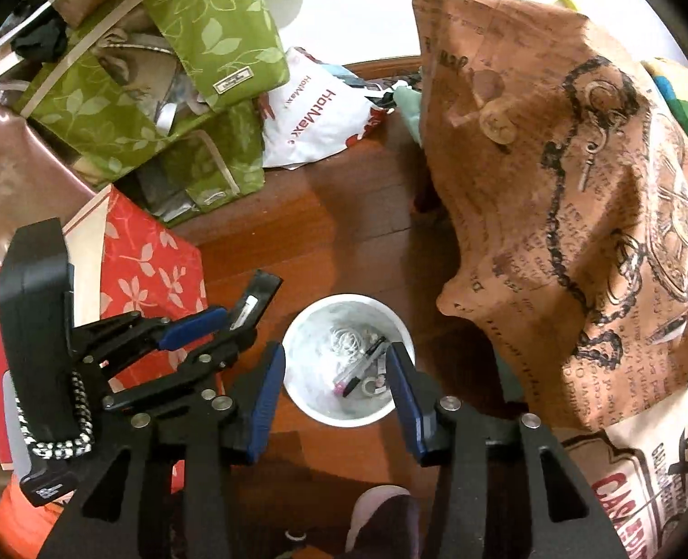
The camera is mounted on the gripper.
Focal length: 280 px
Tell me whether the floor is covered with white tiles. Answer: No, it's brown wood.
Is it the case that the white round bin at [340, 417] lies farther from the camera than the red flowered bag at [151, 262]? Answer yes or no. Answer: No
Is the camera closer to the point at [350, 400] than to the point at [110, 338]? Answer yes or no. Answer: No
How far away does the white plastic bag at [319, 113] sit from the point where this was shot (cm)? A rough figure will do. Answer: 57 cm
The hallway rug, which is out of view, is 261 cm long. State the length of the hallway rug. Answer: 261 cm
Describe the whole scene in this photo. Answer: A black gripper with blue-edged jaws reaches down toward a round white container holding a few small items on a brown wooden floor. Green leaf-patterned bags, a red flowered item and a white bag with red lettering sit to the left and at the back. On the right hangs a brown cloth printed with chains, keys and text.
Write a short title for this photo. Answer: Gripper Over a White Container
